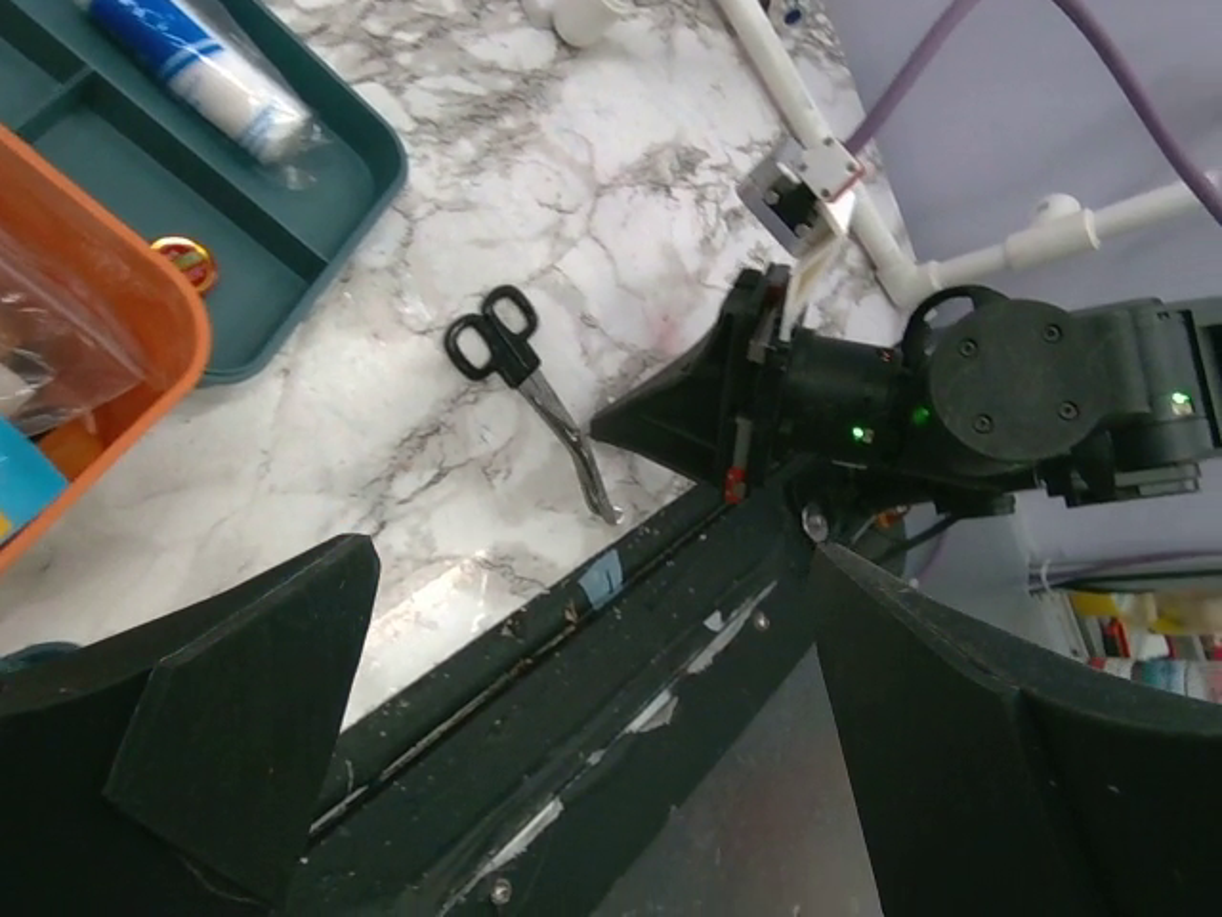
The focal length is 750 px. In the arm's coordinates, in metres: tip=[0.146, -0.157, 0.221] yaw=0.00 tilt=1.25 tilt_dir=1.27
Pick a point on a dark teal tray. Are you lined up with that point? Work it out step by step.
Dark teal tray: pixel (159, 167)
Going straight down, the gripper lands at: (260, 613)
Offset right in the picture ~ -0.063 m
Offset up in the picture ~ 0.176 m
Picture right, in the arm's axes = (cos(yaw), sin(yaw)) = (cos(0.00), sin(0.00)) = (1.000, 0.000)
Picture up, in the arm's axes = (-sin(yaw), cos(yaw)) = (0.000, 1.000)
Move = offset right * picture right + offset up * picture up = -0.063 * (1.000, 0.000) + 0.176 * (0.000, 1.000) = (-0.063, 0.176) m
Target = tip + move = (0.146, -0.157) + (-0.063, 0.176) = (0.083, 0.019) m
Distance to move = sqrt((-0.063)**2 + 0.176**2) = 0.187 m
Lined up (within 0.02 m)? 0.187 >= 0.02, so no
